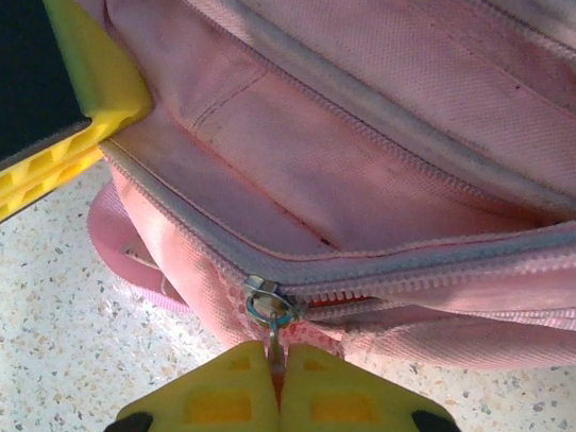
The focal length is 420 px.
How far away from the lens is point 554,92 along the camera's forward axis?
10.1cm

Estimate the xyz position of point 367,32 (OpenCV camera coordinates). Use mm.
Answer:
(20, -46, 103)

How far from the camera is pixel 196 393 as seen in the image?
70 millimetres

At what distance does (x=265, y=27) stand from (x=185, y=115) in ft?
0.105

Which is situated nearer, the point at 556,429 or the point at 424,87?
the point at 424,87

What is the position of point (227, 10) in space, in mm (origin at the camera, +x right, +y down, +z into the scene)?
(-16, -55, 109)

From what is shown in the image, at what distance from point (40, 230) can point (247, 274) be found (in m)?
0.146

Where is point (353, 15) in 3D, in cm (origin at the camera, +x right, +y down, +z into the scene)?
(1.6, -5.0, 10.3)

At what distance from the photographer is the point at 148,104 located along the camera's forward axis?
4.48 inches

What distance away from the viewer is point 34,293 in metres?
0.194

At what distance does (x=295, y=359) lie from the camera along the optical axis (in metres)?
0.082

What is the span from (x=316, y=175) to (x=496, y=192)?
0.045 metres

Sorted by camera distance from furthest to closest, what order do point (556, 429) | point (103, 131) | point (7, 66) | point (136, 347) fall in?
point (136, 347) → point (556, 429) → point (103, 131) → point (7, 66)

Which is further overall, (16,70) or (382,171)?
(382,171)

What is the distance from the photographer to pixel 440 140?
104 millimetres

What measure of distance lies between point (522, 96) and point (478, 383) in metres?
0.113

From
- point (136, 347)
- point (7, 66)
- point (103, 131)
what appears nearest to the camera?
point (7, 66)

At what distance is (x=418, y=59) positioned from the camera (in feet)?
0.338

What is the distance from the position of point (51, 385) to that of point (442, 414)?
0.623 ft

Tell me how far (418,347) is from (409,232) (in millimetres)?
35

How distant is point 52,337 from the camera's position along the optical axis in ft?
0.626

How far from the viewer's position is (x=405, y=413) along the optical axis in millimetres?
63

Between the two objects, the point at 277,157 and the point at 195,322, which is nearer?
the point at 277,157
